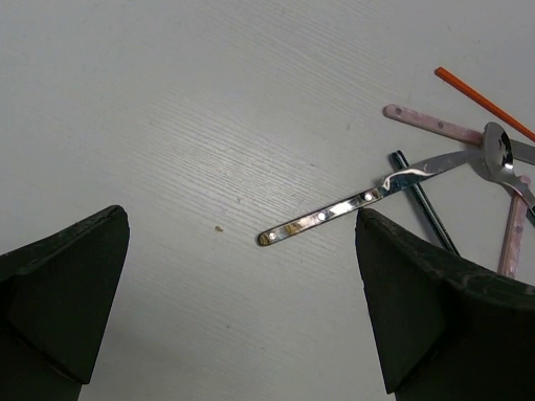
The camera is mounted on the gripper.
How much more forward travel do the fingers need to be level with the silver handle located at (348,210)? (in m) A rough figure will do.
0.12 m
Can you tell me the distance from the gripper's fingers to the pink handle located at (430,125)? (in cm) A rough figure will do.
31 cm
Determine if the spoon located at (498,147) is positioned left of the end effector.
no
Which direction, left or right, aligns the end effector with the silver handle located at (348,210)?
right
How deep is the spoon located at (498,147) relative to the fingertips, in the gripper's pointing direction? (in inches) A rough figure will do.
7 in
